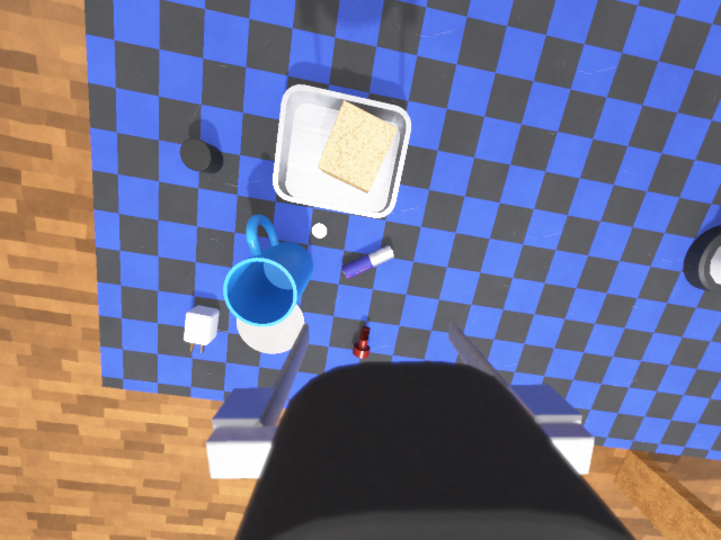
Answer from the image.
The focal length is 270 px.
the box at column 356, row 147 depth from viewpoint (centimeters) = 27.0
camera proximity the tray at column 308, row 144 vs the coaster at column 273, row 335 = tray
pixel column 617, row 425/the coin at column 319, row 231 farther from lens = pixel column 617, row 425
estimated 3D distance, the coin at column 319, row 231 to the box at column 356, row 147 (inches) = 4.4
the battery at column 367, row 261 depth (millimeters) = 336
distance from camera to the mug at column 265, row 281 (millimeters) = 339
